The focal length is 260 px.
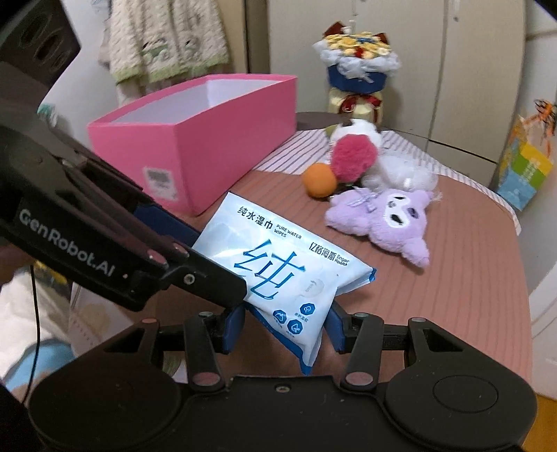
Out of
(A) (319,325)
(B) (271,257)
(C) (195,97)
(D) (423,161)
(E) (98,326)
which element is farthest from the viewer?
(C) (195,97)

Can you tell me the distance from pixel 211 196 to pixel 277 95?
0.191m

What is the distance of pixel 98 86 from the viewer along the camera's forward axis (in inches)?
40.03

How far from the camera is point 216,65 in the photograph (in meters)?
1.009

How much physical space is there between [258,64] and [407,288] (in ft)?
4.320

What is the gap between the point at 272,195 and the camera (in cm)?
30.4

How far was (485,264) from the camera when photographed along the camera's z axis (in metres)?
0.226

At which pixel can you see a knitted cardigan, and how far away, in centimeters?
(164, 38), 71.3 centimeters

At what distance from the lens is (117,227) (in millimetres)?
71

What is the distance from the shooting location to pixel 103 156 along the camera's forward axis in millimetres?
282

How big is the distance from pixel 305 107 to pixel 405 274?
1007 mm

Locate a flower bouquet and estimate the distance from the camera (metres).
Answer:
(357, 73), 0.611 metres

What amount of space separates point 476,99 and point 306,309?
108.9 cm

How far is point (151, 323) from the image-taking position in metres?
0.084

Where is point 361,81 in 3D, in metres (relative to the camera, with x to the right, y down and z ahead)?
(0.241, -0.501, 0.646)

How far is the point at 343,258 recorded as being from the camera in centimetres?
14.5

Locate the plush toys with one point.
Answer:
[383, 216]

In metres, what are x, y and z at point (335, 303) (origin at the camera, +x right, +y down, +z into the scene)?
(0.028, 0.029, 0.130)

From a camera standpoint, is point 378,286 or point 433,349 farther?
point 378,286

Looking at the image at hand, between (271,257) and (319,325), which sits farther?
(271,257)
